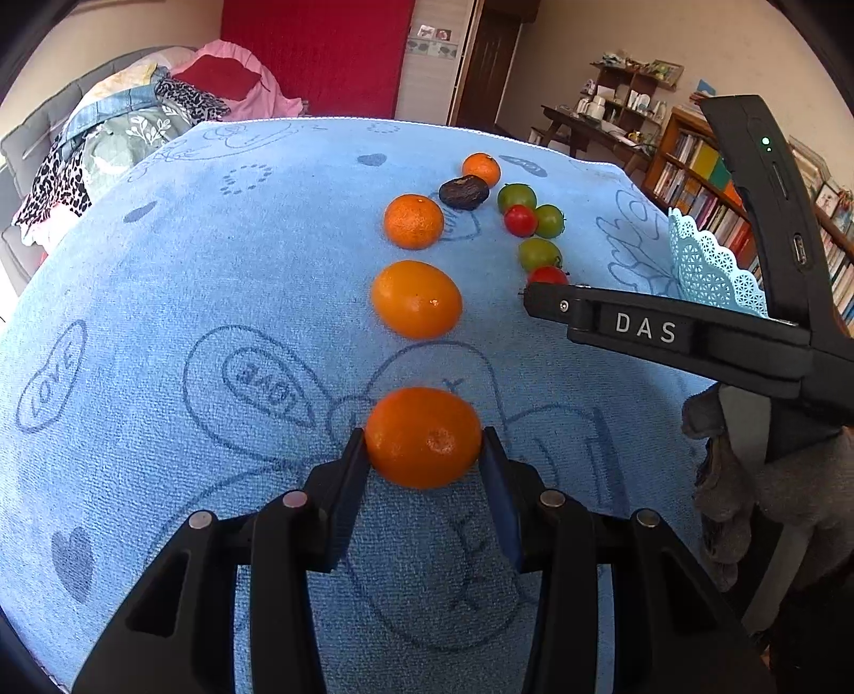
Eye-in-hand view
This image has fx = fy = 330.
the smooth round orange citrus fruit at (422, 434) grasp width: 4.0 cm
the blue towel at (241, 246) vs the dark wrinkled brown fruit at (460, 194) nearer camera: the blue towel
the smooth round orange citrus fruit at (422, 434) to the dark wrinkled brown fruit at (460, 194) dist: 21.4 cm
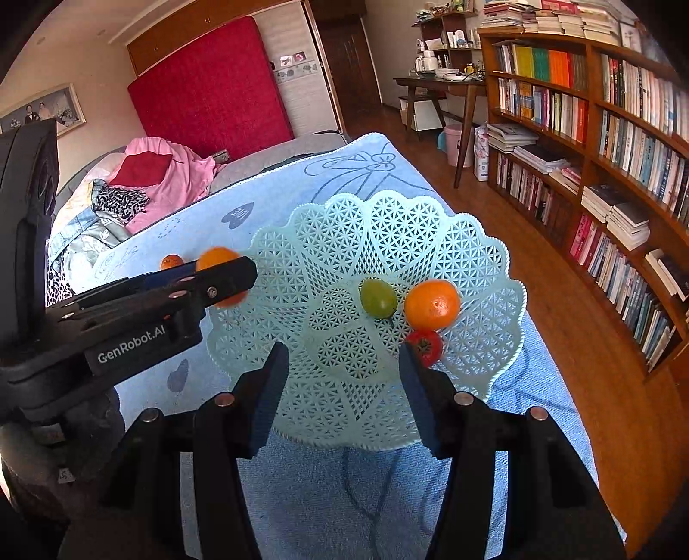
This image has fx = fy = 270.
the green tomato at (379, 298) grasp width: 2.8 cm
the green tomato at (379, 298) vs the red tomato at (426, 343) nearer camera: the red tomato
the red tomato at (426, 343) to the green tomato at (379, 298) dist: 5.1 cm
